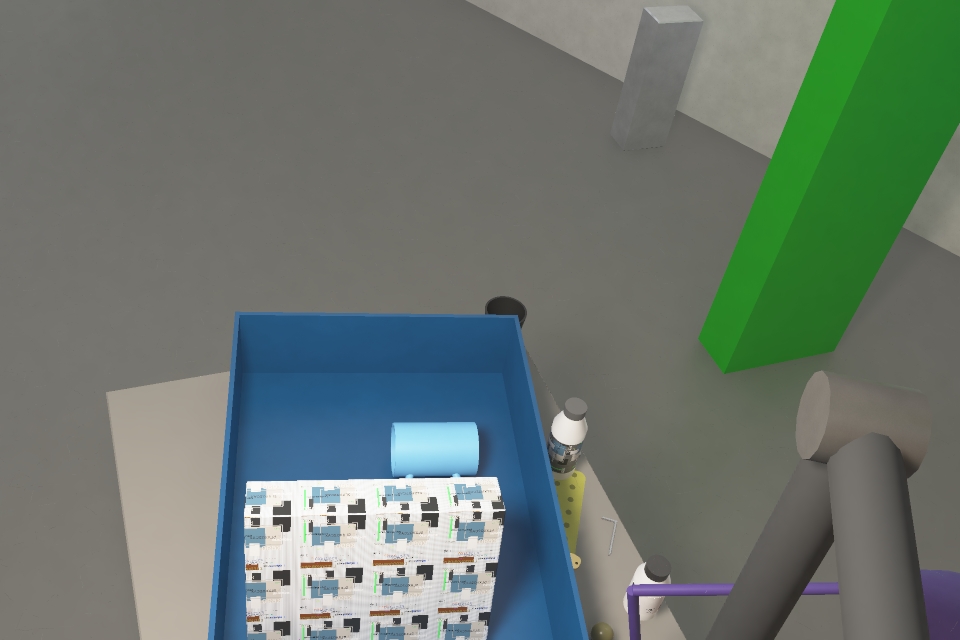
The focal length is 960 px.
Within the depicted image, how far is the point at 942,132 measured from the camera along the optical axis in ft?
7.37

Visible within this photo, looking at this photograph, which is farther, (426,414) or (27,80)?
(27,80)

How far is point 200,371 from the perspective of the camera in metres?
2.40

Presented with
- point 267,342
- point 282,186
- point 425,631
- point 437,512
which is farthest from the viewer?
point 282,186

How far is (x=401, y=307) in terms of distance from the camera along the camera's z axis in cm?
266.3

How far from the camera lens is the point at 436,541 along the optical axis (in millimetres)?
1039

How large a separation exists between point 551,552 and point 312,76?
8.801ft

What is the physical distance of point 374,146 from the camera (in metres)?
3.21

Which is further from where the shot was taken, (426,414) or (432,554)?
(426,414)

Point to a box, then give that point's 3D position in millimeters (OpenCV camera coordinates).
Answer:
(372,558), at (-116, 258, 1038)

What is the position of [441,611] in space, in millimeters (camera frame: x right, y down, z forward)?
(-44, 333, 1095)

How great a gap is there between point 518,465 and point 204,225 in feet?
5.77

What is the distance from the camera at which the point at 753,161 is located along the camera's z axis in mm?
3468

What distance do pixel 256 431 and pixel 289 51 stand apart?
8.448 ft

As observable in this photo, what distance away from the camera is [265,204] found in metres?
2.91

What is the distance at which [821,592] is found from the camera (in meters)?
0.95

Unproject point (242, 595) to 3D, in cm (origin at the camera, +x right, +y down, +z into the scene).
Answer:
(-28.4, 33.0, 114.8)

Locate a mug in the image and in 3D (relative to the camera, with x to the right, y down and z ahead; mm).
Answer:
[434, 449], at (-60, 171, 1265)

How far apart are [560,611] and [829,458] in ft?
1.88
